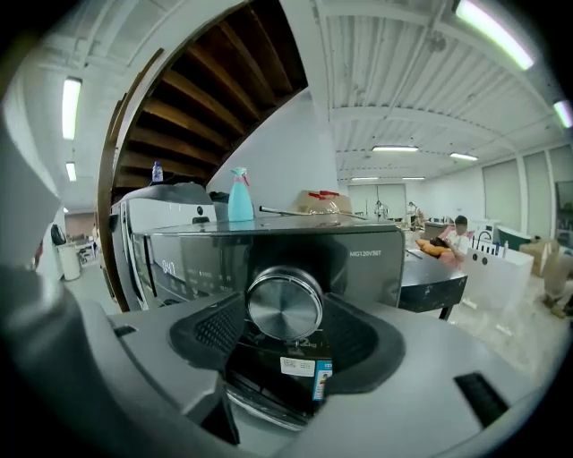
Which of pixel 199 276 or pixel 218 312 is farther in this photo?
pixel 199 276

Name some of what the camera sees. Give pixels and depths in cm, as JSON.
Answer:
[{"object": "dial", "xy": [285, 305], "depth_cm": 8.7}]

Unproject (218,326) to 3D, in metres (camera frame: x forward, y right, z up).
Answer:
(0.061, -0.037, -0.055)

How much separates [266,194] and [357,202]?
17.546 feet

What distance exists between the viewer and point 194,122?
3.367ft

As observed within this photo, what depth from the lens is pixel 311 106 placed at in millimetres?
1418

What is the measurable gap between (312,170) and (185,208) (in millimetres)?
1432

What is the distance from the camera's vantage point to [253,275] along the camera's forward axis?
123 mm

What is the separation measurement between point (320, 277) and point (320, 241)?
0.04 meters

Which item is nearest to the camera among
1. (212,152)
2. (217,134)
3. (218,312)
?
(218,312)

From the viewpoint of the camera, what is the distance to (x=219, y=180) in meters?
1.79

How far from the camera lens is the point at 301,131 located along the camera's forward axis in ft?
4.91

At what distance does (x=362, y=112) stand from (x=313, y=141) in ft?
4.55

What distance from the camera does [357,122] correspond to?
218.0 centimetres

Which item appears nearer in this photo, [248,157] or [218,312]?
[218,312]

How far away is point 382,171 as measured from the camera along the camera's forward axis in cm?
443.5

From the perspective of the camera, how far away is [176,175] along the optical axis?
138.7 cm

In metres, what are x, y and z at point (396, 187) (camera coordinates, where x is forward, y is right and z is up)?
(4.899, 4.876, 1.795)
